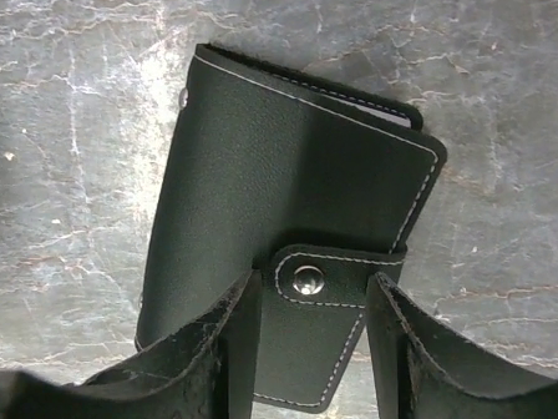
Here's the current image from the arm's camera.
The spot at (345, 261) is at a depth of 0.148 m.
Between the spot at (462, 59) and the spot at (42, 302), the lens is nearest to the spot at (462, 59).
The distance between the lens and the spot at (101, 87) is 0.159 m.
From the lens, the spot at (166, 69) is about 0.155 m away.
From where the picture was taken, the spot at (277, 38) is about 0.149 m away.
